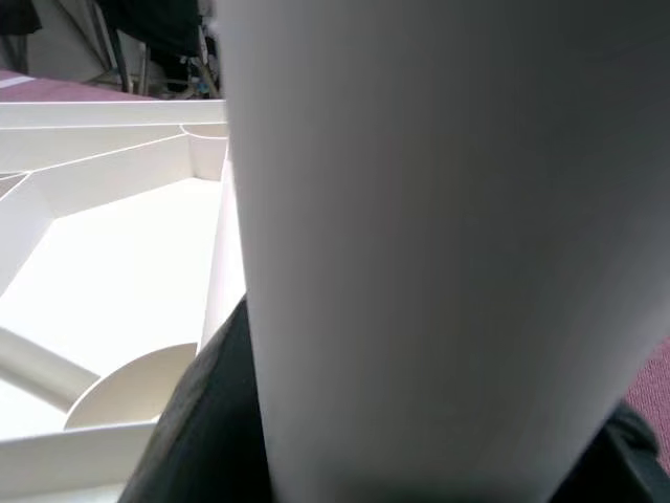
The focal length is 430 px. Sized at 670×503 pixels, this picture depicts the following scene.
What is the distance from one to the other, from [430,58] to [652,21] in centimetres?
1.9

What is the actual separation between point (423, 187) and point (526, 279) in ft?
0.051

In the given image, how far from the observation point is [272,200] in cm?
5.0

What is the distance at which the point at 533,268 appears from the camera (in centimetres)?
4.5

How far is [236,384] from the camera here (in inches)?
2.42

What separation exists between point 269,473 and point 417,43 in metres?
0.061

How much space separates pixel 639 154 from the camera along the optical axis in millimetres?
41

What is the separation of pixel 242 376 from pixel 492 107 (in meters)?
0.049

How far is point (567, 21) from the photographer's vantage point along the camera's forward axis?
36mm

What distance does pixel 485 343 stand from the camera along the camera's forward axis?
0.163 feet

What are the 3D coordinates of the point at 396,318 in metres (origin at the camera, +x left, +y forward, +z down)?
(-0.007, 0.049, 0.009)

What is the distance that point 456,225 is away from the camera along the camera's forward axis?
0.044m

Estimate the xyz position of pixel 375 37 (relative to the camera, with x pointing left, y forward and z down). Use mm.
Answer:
(-3, 39, -19)

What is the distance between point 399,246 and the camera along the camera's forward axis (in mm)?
46

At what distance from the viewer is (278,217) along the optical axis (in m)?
0.050

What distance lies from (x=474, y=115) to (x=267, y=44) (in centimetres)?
2.2

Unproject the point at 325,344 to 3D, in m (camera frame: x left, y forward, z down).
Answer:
(0.002, 0.054, 0.013)
